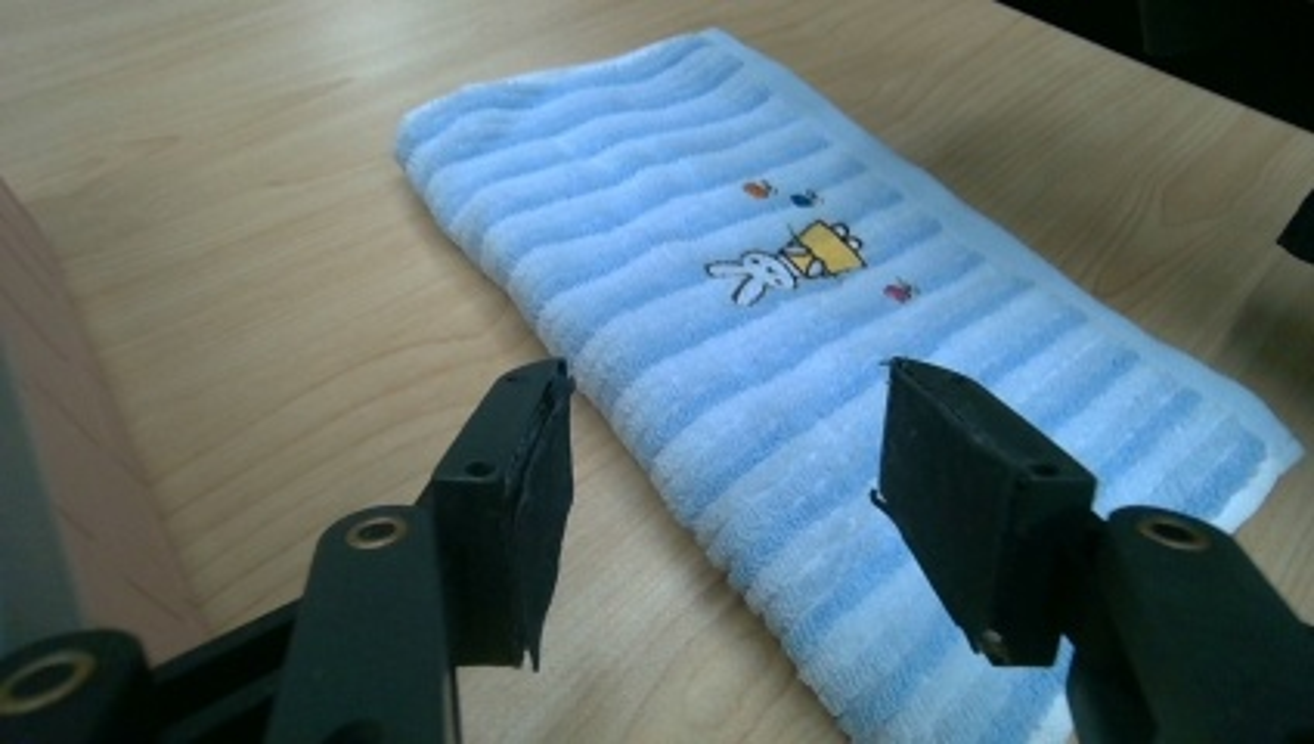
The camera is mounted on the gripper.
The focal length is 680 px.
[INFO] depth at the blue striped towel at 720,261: 0.204 m.
